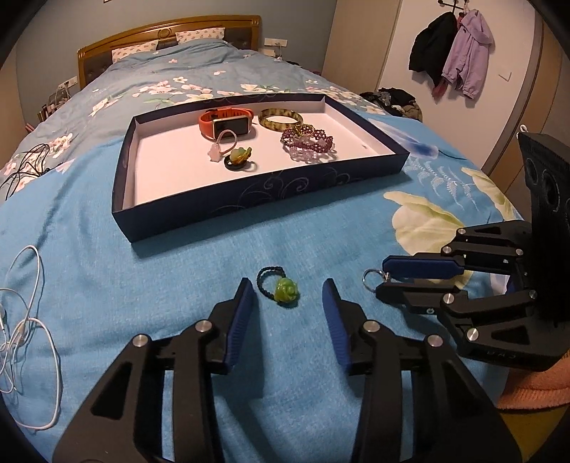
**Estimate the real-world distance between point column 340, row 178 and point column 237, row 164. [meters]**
0.097 meters

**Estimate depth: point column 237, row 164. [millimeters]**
196 millimeters

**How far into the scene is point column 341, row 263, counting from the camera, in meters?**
0.149 meters

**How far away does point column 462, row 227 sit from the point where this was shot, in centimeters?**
20.0 centimeters

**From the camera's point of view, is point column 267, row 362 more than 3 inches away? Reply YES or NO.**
YES

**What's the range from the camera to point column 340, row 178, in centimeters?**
19.5 centimeters

